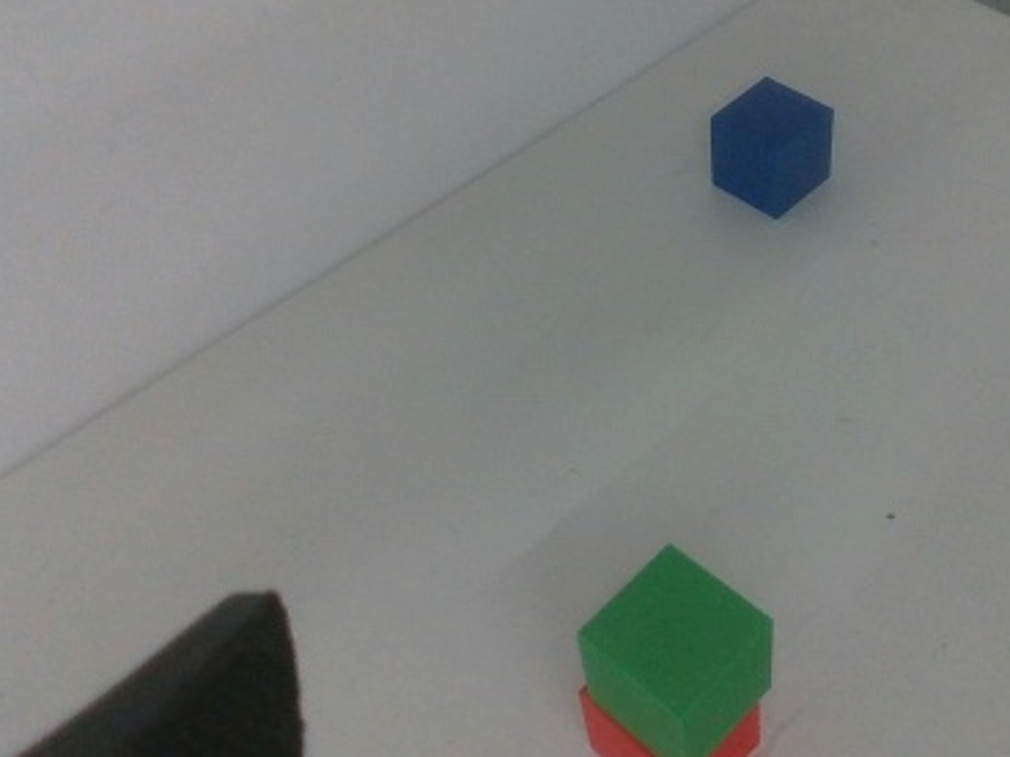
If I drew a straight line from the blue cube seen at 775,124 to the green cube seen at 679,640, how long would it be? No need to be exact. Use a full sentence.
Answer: Measured point to point, the blue cube seen at 775,124 and the green cube seen at 679,640 are 373mm apart.
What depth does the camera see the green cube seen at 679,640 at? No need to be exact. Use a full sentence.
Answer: Measured from the camera, the green cube seen at 679,640 is 424mm away.
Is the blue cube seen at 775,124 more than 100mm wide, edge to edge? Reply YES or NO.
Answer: NO
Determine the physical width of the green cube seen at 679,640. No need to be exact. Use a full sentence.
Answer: From the image, the width of the green cube seen at 679,640 is estimated at 63mm.
